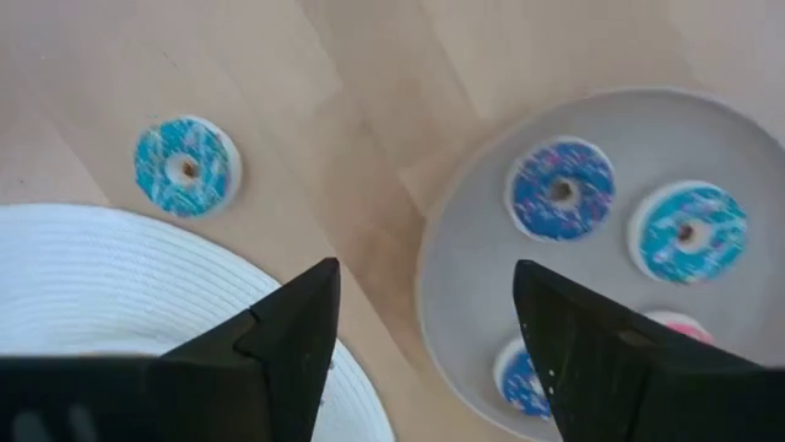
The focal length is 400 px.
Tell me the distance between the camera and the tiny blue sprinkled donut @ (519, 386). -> ~208 mm
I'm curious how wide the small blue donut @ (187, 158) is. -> ~48 mm
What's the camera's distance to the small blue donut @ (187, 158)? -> ~186 mm
